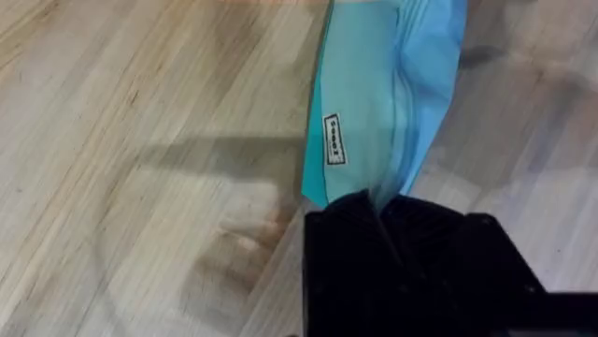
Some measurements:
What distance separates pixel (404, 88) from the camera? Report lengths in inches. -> 7.7
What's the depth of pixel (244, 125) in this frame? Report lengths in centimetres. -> 25.9
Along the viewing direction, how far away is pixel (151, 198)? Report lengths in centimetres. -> 25.0
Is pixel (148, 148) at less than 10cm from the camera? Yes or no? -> No
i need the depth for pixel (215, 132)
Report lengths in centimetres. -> 25.6
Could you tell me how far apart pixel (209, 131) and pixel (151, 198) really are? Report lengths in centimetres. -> 6.5
